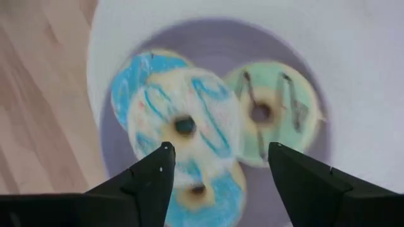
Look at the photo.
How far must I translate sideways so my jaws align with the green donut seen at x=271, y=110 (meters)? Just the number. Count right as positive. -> 0.042
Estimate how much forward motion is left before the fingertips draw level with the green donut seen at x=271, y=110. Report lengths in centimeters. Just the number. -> 5.0
